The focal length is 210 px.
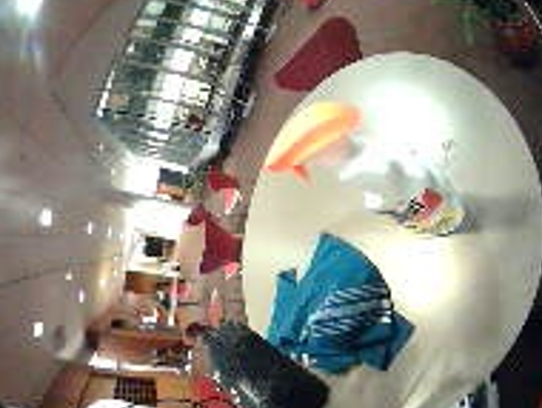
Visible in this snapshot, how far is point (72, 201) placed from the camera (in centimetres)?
285.4

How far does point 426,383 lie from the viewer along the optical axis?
0.687 ft

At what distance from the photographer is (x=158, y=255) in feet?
17.368

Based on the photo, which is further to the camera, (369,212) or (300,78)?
(300,78)

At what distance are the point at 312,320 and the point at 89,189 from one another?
4746mm

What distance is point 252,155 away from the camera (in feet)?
11.322

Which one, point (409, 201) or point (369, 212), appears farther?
point (369, 212)

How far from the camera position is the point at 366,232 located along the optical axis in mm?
420

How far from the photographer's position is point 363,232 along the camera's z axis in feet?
1.400

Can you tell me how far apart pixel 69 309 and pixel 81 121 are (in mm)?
3348

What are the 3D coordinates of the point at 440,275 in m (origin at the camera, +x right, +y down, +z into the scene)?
(0.258, 0.092, 0.268)

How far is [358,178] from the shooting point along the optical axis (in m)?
0.205

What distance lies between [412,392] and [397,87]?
572mm

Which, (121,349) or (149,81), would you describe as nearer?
(121,349)

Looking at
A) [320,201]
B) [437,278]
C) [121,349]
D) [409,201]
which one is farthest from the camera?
[121,349]

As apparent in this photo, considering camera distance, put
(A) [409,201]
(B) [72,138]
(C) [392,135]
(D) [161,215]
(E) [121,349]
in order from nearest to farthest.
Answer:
(A) [409,201] → (C) [392,135] → (B) [72,138] → (E) [121,349] → (D) [161,215]

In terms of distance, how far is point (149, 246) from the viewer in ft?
17.174

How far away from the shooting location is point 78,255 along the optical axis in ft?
9.999

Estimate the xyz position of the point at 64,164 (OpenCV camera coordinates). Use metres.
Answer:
(-3.136, -0.817, 2.515)

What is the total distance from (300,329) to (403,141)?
0.408 m

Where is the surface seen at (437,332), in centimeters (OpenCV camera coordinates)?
(25.2, 16.9, 23.6)

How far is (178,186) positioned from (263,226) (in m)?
5.400

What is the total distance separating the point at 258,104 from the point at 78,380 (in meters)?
5.882
